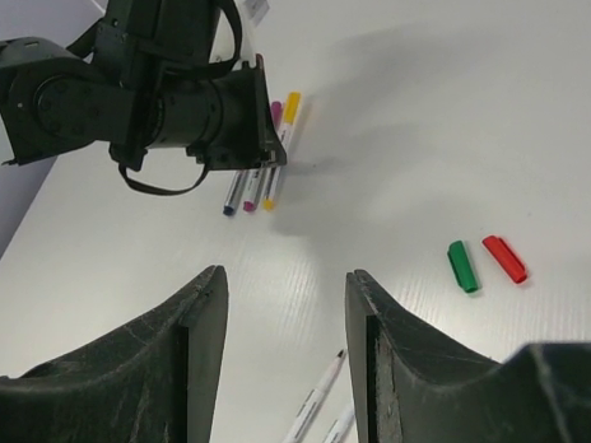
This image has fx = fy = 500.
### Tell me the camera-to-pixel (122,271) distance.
About 57.4 cm from the camera.

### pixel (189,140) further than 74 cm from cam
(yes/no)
No

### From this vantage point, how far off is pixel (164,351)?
Looks like 8.7 cm.

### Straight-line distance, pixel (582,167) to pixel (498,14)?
roughly 20.6 cm

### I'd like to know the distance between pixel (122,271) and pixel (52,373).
Around 53.0 cm.

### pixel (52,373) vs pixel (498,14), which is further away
Pixel (498,14) is farther.

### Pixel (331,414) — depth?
It's 38.4 cm away.

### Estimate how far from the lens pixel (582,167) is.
The depth is 38.5 cm.

